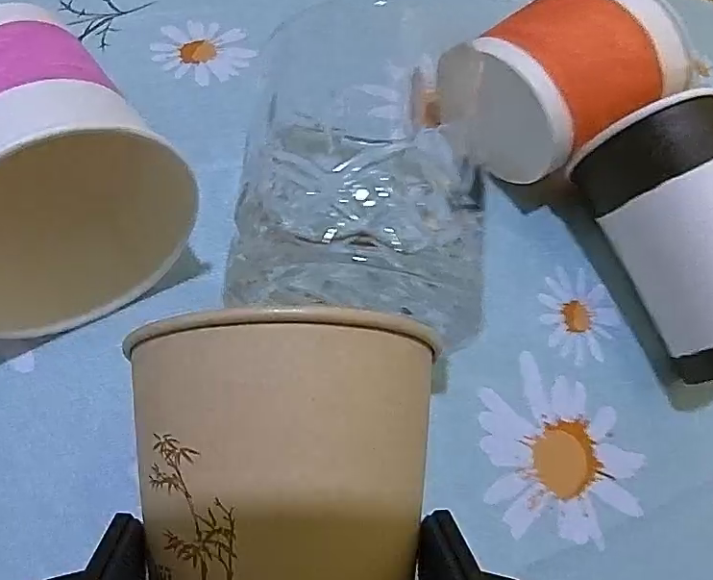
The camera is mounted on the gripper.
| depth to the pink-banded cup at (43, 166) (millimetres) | 115 |
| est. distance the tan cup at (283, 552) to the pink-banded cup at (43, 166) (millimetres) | 94 |
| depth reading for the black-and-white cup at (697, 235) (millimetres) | 176 |
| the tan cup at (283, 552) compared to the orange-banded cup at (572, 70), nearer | tan cup |
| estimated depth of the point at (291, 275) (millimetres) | 136 |
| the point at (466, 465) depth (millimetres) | 176 |
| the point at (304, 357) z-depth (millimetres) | 96 |
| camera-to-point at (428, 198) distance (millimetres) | 139 |
